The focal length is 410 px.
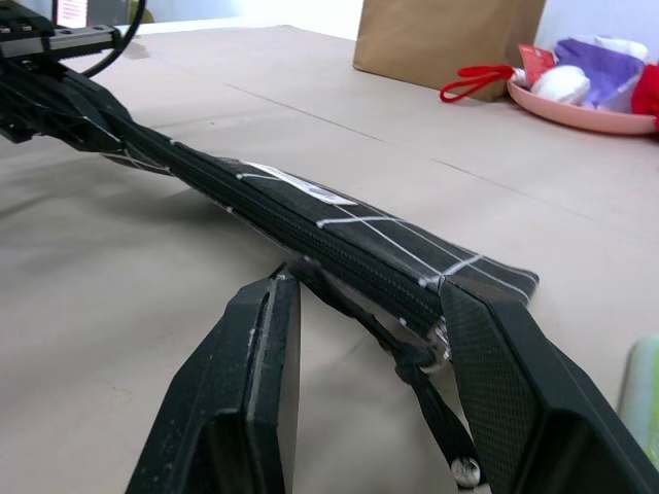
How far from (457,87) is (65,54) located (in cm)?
45.4

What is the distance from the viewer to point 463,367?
84 mm

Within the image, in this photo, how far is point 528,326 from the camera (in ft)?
0.23

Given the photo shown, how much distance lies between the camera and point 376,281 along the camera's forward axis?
12.9 cm

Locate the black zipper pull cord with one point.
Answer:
(418, 373)

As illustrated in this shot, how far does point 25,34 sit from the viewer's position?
0.20m

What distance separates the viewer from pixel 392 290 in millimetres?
124

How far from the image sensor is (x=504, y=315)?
0.07 metres

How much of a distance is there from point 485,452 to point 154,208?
23.5 cm

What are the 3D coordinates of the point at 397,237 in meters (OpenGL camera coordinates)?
(0.029, 0.004, -0.158)

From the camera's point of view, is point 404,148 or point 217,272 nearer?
point 217,272

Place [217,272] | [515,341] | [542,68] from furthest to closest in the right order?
[542,68]
[217,272]
[515,341]

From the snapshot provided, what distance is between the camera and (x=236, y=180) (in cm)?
16.4

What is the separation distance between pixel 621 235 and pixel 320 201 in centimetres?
21.9

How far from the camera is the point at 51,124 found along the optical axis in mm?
202

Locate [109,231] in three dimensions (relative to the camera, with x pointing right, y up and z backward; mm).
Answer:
(-124, 9, -237)

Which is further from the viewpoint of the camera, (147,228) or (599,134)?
(599,134)

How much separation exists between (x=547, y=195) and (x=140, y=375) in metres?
0.30
